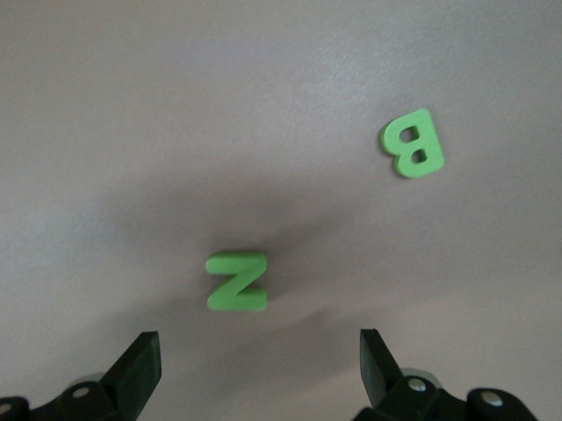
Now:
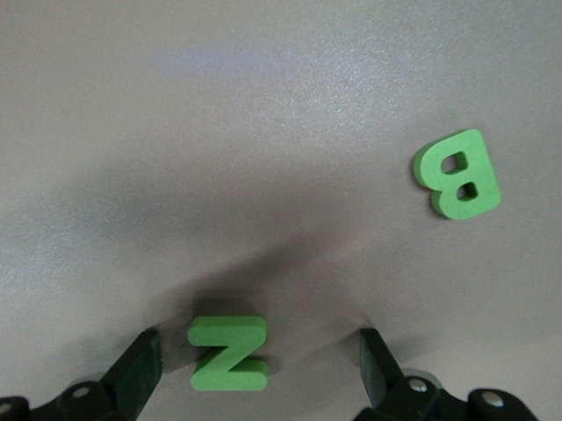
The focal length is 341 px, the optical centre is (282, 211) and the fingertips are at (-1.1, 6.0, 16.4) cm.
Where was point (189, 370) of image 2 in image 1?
[205, 294]
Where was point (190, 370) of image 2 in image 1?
[207, 294]
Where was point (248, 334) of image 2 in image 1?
[252, 264]
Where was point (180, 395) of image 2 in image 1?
[198, 315]
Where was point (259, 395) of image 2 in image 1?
[260, 314]
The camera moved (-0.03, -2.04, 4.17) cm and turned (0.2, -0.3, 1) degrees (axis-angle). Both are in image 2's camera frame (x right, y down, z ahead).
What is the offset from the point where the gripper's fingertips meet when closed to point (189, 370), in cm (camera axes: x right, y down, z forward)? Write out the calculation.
In image 1: (205, 294)
Lens distortion: small
Without the rotation = (205, 294) rotated by (-0.2, 0.3, -1) degrees = (208, 296)
Disparity in y = 296 − 370 = -74 px
Pixels from centre = 296 − 211 = 85 px
Depth = (focal length × move down − pixels from centre × move ahead) ÷ disparity = (341 × (-2.04) − 85 × 4.17) ÷ (-74) = (-695.64 − 354.45) ÷ (-74) = -1050.09 ÷ (-74) = 14.2 cm
Right of the camera = (x − centre x) × depth ÷ focal length = (189 − 282) × 14.2 ÷ 341 = -3.9 cm
Down from the camera = (y − centre y) × depth ÷ focal length = (370 − 211) × 14.2 ÷ 341 = 6.6 cm
Offset = (right, down, depth) − fingertips = (-3.9, 6.6, 14.2) − (-1.1, 6.0, 16.4) = (-2.8, 0.6, -2.2) cm
If I closed now, would that point be between the fingertips? maybe
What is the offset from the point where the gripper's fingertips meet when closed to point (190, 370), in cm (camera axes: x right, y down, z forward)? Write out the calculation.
In image 1: (207, 294)
Lens distortion: small
Without the rotation = (207, 294) rotated by (-0.2, 0.3, -1) degrees = (210, 296)
Disparity in y = 296 − 370 = -74 px
Pixels from centre = 296 − 211 = 85 px
Depth = (focal length × move down − pixels from centre × move ahead) ÷ disparity = (341 × (-2.04) − 85 × 4.17) ÷ (-74) = (-695.64 − 354.45) ÷ (-74) = -1050.09 ÷ (-74) = 14.2 cm
Right of the camera = (x − centre x) × depth ÷ focal length = (190 − 282) × 14.2 ÷ 341 = -3.8 cm
Down from the camera = (y − centre y) × depth ÷ focal length = (370 − 211) × 14.2 ÷ 341 = 6.6 cm
Offset = (right, down, depth) − fingertips = (-3.8, 6.6, 14.2) − (-1.1, 6.0, 16.4) = (-2.7, 0.6, -2.2) cm
If I closed now, would that point be between the fingertips? maybe
